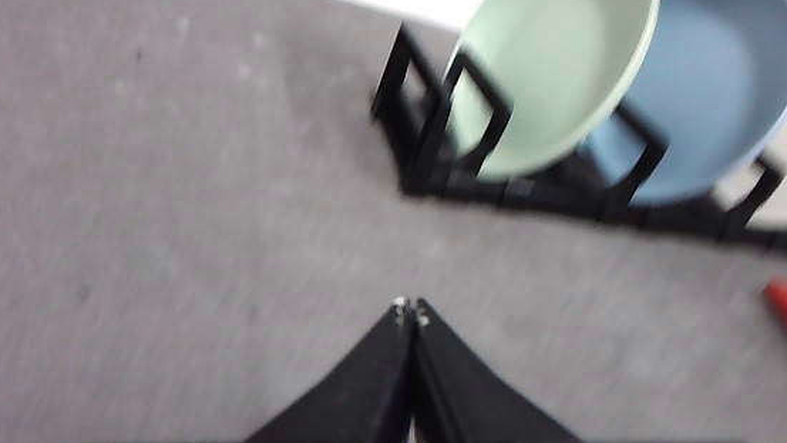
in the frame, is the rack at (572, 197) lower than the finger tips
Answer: No
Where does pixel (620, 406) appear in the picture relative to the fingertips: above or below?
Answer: Below
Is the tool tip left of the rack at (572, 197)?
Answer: Yes
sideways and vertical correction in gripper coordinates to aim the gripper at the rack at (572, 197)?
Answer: 5.0 inches right / 4.3 inches down
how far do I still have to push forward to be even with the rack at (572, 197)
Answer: Around 13.9 inches
